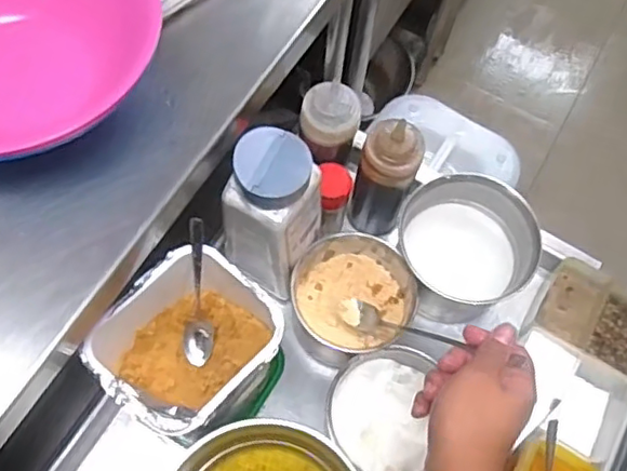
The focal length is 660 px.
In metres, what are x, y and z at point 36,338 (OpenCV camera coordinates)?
(-0.191, 0.071, 0.454)

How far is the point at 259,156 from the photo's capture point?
1.779 feet

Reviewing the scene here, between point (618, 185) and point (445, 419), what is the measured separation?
1.286 metres

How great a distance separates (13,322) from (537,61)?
1583 millimetres

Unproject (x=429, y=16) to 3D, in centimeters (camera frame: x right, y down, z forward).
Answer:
(24.0, -45.2, 136.4)

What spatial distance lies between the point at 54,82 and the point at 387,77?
3.230 feet

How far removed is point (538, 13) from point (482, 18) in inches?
7.47

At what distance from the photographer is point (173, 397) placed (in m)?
0.567

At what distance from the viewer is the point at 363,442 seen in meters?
0.606

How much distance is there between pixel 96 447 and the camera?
63.9cm

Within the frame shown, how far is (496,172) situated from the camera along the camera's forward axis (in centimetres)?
107.6

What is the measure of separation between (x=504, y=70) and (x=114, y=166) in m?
1.408

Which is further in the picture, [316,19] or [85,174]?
[316,19]

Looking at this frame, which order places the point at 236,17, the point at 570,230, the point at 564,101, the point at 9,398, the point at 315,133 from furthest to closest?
the point at 564,101
the point at 570,230
the point at 315,133
the point at 236,17
the point at 9,398

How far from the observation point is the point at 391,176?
24.58 inches

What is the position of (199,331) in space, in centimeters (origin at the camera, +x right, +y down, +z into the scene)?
(-9.8, 8.2, 56.5)

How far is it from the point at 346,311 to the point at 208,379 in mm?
142

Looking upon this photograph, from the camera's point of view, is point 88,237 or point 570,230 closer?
point 88,237

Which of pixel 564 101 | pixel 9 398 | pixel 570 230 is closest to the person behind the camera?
pixel 9 398

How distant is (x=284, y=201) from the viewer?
0.549 metres

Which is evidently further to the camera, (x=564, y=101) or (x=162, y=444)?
(x=564, y=101)

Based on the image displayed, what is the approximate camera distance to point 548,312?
2.333 ft

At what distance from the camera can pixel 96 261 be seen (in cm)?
48.1
